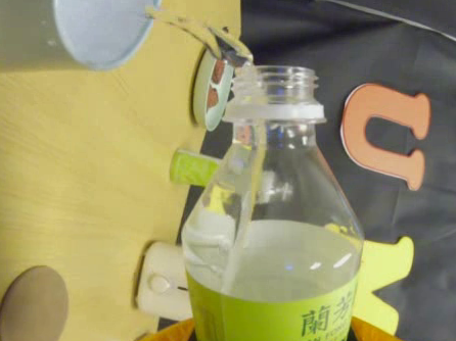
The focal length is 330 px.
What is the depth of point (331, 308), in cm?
9.7
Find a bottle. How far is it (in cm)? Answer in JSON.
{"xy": [270, 232], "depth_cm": 9.4}
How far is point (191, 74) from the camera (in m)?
0.62
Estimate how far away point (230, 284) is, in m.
0.09
